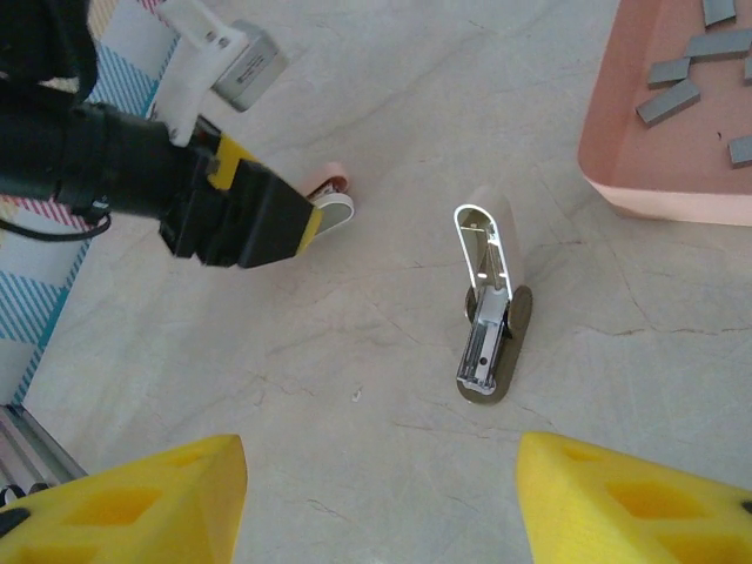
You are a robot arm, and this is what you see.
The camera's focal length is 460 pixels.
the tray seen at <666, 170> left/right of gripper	right
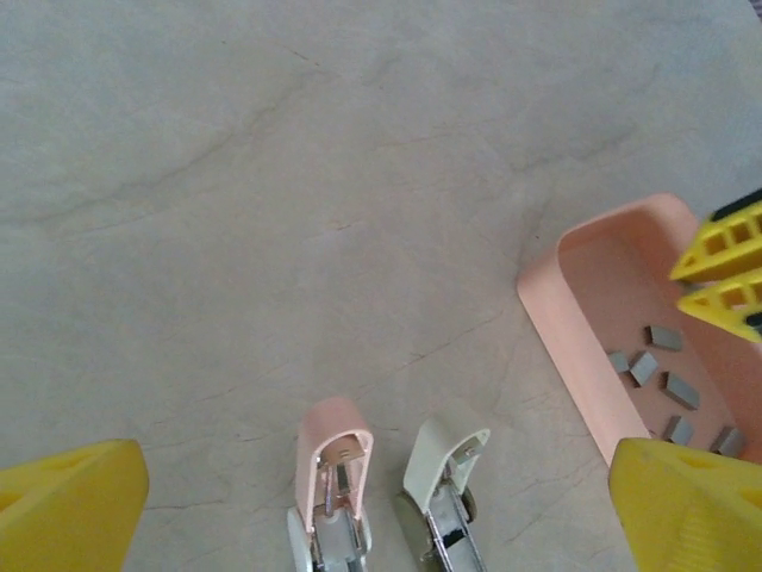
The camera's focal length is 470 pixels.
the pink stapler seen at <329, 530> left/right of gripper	left
